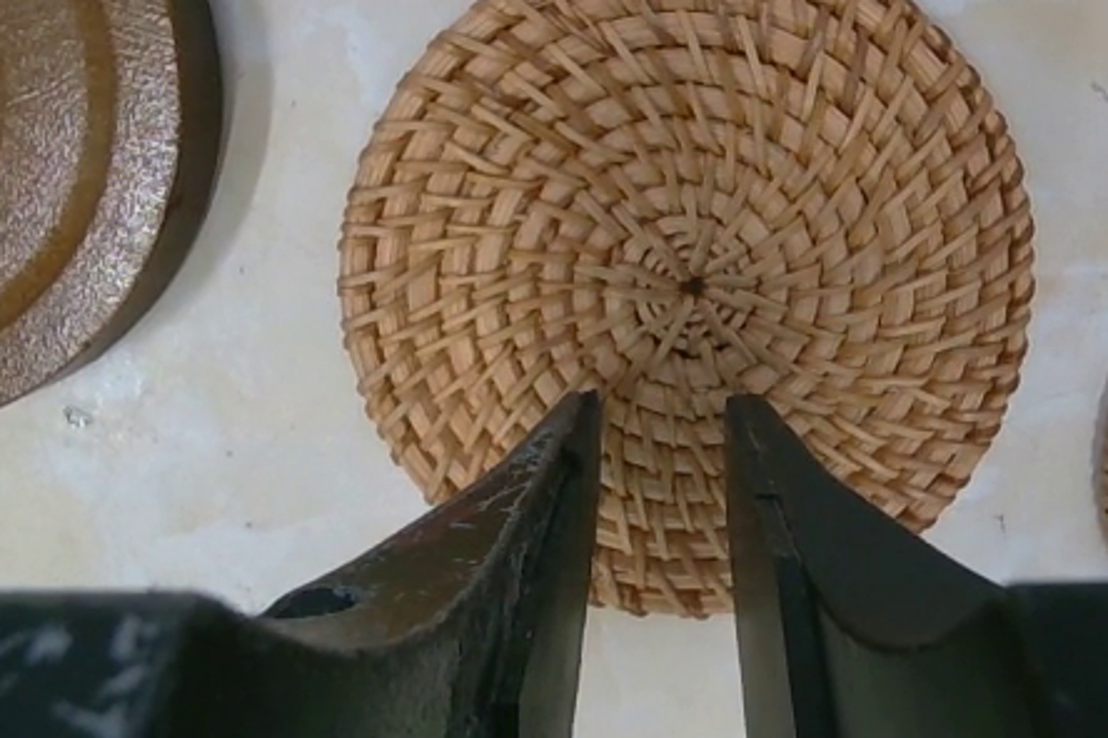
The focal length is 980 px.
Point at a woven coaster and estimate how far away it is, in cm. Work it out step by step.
Position in the image: (690, 175)
Edges: (366, 397), (1006, 136)
Span in the image = √((1006 - 366)² + (397 - 136)²) = 691 px
Physical span ≈ 10.6 cm
Depth = focal length × physical span / span in the image = 980 × 10.6 / 691 = 15.0 cm
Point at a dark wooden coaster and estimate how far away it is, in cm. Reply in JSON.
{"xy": [51, 33], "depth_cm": 13.5}
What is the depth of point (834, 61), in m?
0.14
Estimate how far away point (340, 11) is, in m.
0.14
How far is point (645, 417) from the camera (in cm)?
15.4
